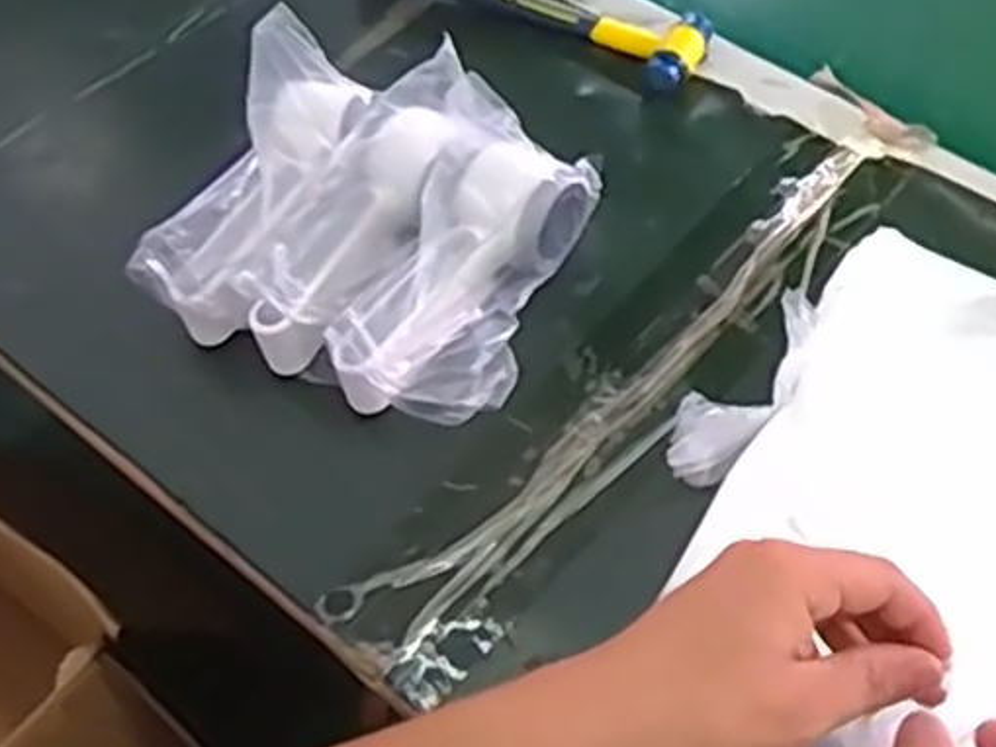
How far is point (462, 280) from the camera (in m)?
0.570
